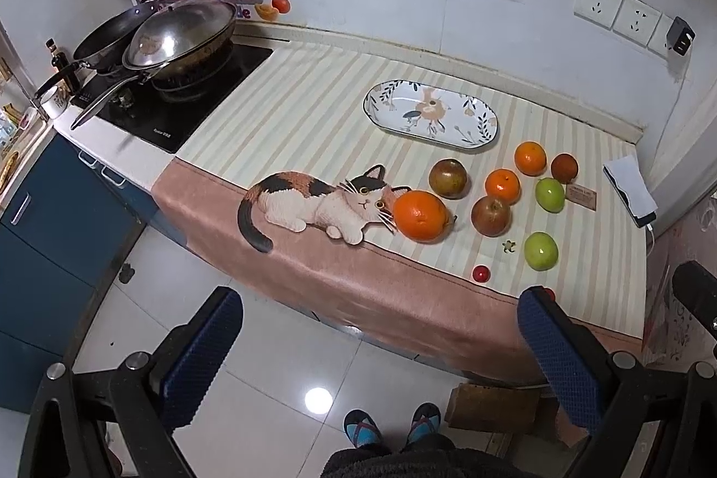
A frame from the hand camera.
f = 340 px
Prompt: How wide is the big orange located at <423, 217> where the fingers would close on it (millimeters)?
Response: I'd say 82 mm.

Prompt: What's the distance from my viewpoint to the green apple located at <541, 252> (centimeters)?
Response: The green apple located at <541, 252> sits about 45.8 cm away.

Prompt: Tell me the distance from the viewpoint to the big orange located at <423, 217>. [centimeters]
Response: That's 46.9 cm.

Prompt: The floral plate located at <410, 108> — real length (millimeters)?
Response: Approximately 271 mm.

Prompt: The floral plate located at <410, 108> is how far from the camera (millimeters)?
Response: 669 mm from the camera.

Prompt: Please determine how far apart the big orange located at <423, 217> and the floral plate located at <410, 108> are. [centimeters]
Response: They're about 28.6 cm apart.

